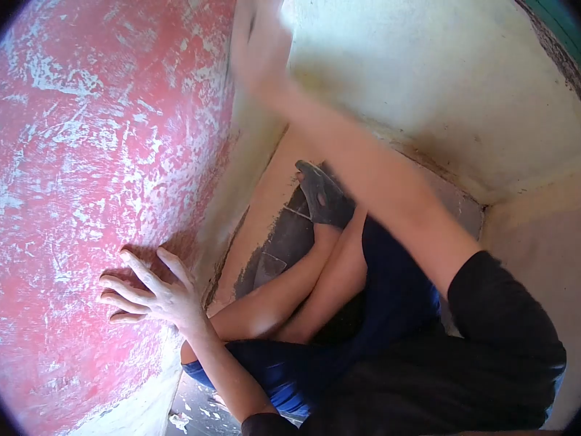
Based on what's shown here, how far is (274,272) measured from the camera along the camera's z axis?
57.0 cm

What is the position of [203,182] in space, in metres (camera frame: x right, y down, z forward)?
(-0.139, -0.057, 0.335)

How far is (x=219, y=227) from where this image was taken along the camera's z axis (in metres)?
0.466

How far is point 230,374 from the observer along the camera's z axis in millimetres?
305

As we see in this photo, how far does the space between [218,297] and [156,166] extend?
44.4 cm

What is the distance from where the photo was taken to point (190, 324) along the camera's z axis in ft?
0.985

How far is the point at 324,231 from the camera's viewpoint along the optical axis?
50.5cm

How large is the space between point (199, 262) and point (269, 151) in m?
0.325

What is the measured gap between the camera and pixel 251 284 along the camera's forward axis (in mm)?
572

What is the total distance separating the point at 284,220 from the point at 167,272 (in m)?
0.339

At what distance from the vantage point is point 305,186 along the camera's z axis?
50.4cm

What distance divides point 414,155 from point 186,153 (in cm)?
57.4

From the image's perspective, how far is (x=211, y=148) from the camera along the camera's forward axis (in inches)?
12.44

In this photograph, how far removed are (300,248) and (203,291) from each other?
26.7 centimetres

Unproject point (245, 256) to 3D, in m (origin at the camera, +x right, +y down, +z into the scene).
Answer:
(-0.121, 0.102, 0.583)

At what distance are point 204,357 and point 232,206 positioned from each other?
0.320m

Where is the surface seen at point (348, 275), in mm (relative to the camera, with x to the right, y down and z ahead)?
(115, 114, 424)

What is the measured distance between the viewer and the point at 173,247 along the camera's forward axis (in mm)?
321
